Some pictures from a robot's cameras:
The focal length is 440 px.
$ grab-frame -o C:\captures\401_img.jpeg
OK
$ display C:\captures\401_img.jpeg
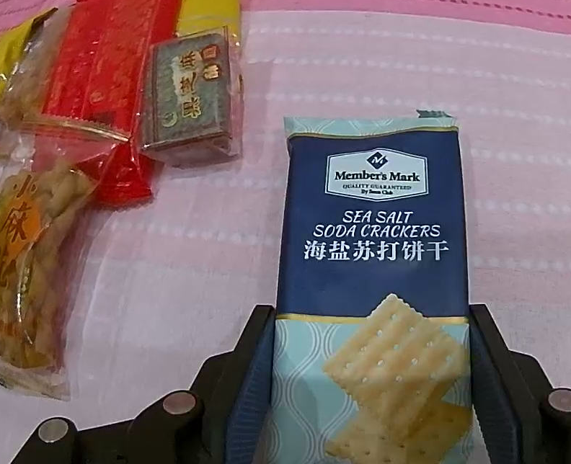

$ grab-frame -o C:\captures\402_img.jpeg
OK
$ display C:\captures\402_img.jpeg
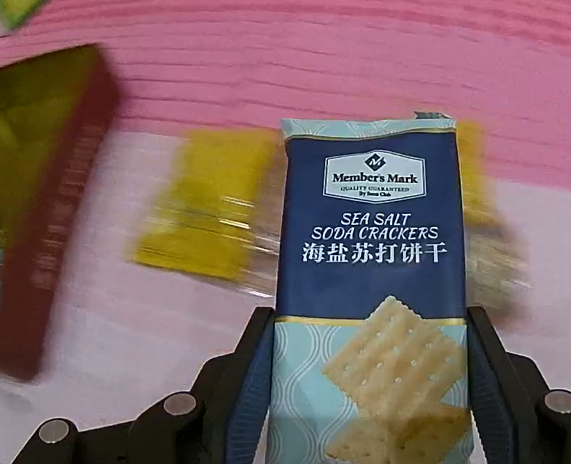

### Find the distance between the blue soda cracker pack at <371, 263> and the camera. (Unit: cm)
11.5 cm

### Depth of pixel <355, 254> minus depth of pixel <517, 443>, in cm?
5.2 cm

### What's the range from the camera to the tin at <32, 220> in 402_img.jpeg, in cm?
22.1 cm

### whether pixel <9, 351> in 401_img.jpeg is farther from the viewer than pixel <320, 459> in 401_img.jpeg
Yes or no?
Yes

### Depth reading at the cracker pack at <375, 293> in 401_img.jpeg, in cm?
11.1 cm

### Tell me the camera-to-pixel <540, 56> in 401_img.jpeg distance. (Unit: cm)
15.7 cm

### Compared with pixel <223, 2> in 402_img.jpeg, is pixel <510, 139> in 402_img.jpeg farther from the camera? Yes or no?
No

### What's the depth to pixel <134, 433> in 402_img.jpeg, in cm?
7.4 cm

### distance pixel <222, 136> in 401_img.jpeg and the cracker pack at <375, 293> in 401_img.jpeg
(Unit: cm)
7.2 cm

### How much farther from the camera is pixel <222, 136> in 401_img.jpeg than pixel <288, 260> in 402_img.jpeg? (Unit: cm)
2.2 cm

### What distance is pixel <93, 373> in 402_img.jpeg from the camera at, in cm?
21.6 cm

